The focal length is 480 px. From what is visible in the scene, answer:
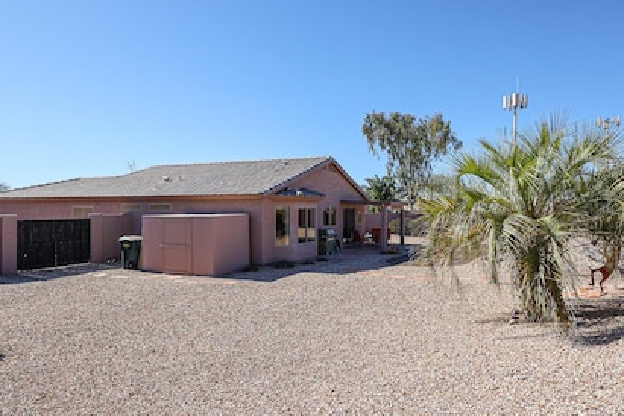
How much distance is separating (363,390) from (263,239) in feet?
41.7

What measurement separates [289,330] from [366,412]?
3.69m

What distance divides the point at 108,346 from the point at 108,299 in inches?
161

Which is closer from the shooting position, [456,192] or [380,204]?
[456,192]

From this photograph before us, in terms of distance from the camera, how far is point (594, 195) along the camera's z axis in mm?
6734

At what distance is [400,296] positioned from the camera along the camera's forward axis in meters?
10.7

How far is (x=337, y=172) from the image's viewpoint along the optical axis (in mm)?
22855

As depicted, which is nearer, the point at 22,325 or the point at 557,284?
the point at 557,284

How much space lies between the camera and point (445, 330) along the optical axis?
7.46m

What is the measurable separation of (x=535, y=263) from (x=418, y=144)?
35694 millimetres

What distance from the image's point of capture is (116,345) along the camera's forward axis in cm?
743

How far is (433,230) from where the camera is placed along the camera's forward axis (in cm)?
745

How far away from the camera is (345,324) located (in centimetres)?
836

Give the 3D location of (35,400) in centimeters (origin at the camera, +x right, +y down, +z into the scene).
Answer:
(-297, 208, 537)

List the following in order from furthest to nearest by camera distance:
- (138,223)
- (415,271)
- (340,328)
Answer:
(138,223) → (415,271) → (340,328)

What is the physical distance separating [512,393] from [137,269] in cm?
1463

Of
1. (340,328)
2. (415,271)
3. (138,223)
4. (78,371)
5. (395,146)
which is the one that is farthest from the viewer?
(395,146)

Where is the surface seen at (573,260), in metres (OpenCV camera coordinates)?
(3.50, 0.70, 6.14)

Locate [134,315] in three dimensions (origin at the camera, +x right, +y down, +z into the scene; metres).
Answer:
(-3.43, 2.09, 9.53)

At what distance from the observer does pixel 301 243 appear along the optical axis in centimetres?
1911

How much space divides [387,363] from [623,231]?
12.9ft

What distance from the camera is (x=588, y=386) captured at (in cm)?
441

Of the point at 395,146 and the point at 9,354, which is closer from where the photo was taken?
the point at 9,354
